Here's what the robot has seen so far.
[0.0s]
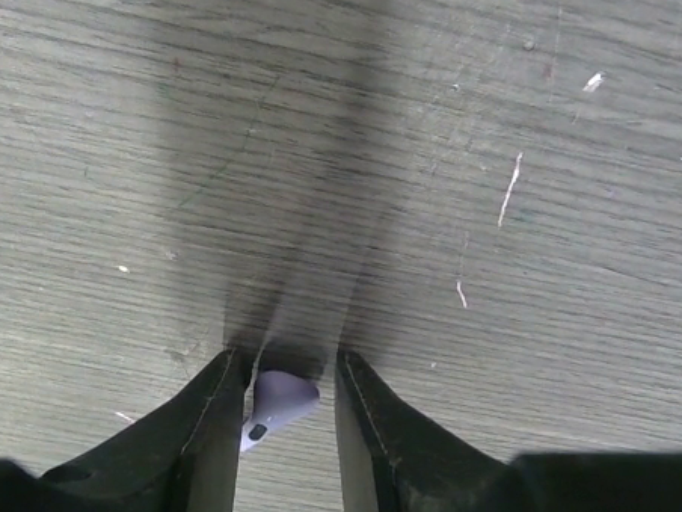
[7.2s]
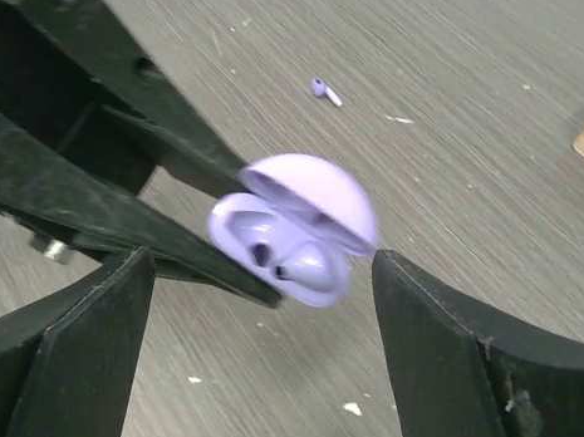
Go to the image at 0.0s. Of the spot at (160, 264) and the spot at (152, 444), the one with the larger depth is the spot at (160, 264).
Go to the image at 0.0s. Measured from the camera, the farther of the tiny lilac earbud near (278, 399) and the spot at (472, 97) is the tiny lilac earbud near (278, 399).
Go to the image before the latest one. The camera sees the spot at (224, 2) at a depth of 4.1 inches.
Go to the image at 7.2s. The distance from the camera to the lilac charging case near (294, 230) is 6.1 inches.
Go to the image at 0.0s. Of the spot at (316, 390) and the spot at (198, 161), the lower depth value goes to the spot at (198, 161).
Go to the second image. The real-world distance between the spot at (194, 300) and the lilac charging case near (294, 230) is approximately 8.8 inches.
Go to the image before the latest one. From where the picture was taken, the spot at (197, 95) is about 4.4 inches away.
